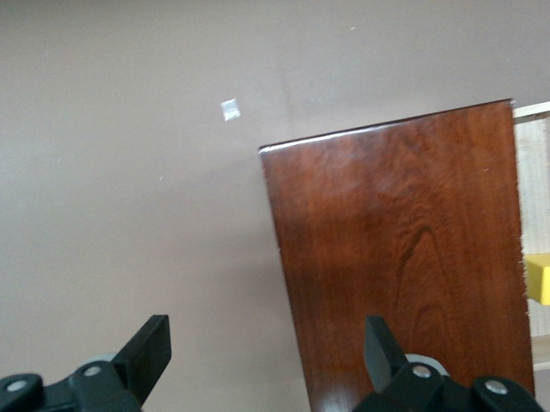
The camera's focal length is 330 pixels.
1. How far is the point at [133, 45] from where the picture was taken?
53.9 cm
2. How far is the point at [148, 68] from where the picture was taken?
54.4 cm
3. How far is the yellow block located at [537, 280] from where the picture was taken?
39.9 cm
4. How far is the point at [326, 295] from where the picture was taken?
36.9 cm
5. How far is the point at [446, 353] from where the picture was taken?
37.3 cm
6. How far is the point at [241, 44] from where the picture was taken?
52.9 cm
